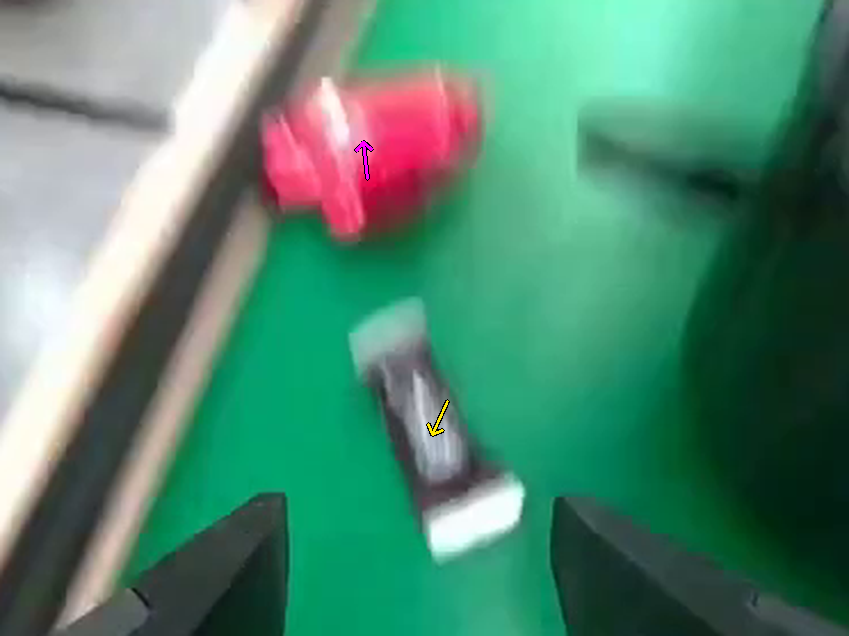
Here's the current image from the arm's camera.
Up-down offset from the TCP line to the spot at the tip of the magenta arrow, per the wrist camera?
Up by 2.1 inches
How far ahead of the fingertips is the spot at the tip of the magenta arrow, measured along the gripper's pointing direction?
8.2 inches
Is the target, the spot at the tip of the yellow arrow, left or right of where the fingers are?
Right
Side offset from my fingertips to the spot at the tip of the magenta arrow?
Left by 0.4 inches
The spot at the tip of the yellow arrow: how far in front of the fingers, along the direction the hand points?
5.2 inches
